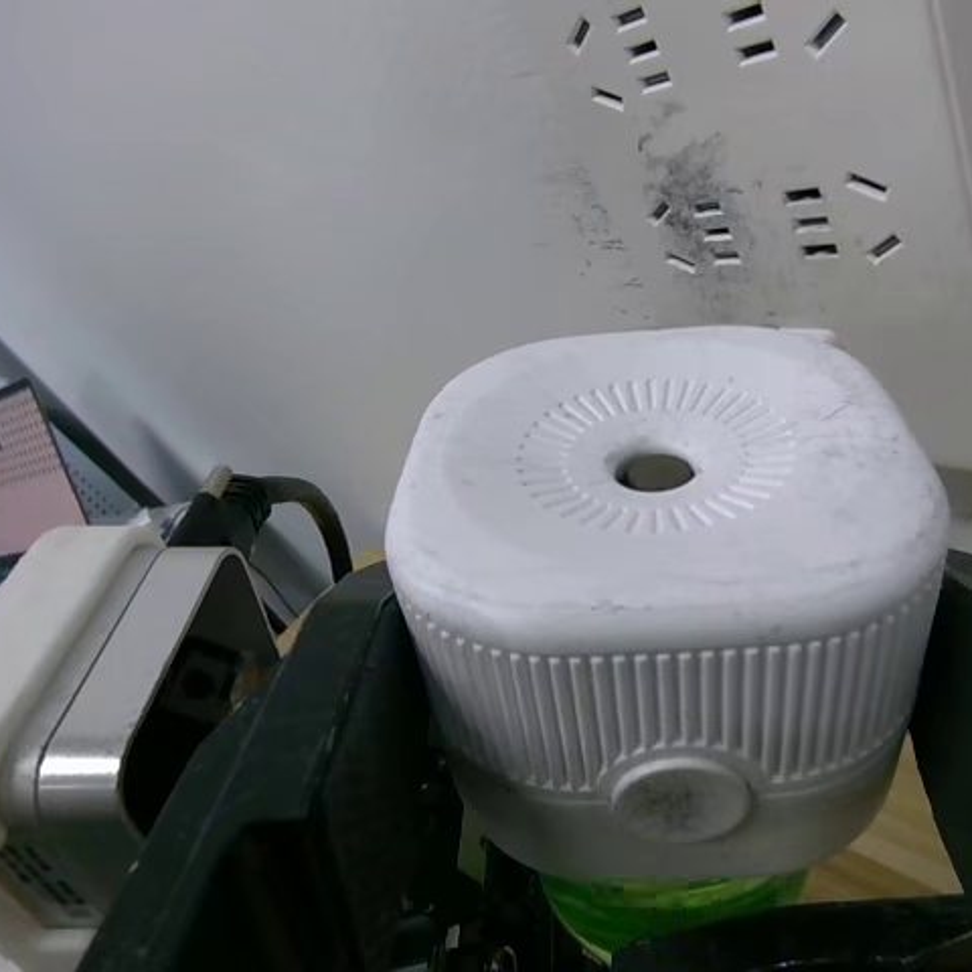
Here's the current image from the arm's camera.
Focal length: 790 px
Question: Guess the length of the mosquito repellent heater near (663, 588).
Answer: Roughly 7.4 cm.

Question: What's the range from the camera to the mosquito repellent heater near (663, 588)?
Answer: Roughly 6.7 cm.

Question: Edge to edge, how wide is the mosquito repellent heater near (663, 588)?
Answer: Roughly 5.3 cm.

